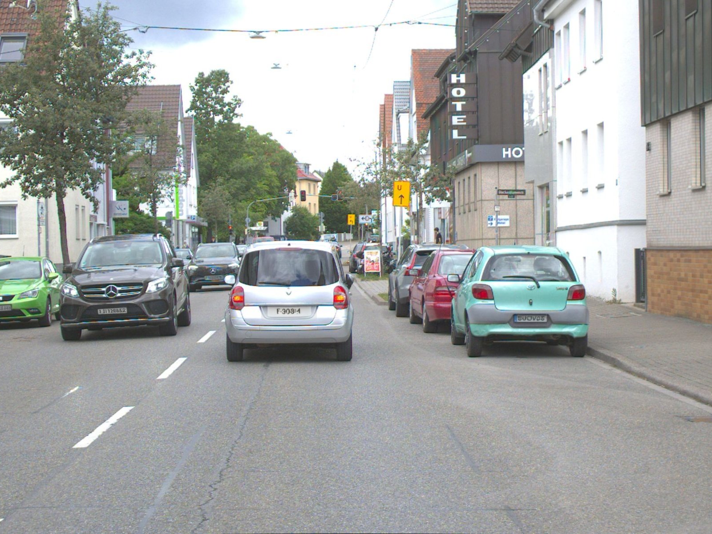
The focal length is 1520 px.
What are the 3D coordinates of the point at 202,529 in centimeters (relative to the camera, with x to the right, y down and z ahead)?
(-85, 144, 843)

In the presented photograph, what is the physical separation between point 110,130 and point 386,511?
31.5 meters

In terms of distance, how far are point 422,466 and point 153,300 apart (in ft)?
51.0

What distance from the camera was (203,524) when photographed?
8.51 m

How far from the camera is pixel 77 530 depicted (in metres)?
8.35

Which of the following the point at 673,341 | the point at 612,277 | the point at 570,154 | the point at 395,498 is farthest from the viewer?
the point at 570,154

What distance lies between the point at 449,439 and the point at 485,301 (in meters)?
8.15

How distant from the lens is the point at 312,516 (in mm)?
8692

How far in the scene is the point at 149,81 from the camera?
1540 inches

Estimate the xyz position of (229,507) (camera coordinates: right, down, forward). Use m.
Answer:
(-0.76, 1.43, 9.14)

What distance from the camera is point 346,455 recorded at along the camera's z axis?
1138 centimetres

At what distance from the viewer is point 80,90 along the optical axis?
38.9 m

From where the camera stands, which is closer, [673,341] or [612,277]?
[673,341]

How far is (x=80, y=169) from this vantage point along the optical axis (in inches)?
1496

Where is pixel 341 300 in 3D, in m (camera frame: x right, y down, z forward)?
(-0.18, 0.41, 19.19)

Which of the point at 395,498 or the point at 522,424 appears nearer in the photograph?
the point at 395,498

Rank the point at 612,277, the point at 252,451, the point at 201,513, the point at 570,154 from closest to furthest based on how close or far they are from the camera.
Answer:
1. the point at 201,513
2. the point at 252,451
3. the point at 612,277
4. the point at 570,154

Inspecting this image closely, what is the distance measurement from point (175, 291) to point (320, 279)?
7673mm

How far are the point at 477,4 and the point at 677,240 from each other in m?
35.1

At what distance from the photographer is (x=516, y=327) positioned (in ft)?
66.3

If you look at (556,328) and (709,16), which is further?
(709,16)

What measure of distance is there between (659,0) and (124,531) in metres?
22.0

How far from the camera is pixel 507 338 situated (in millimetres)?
20266
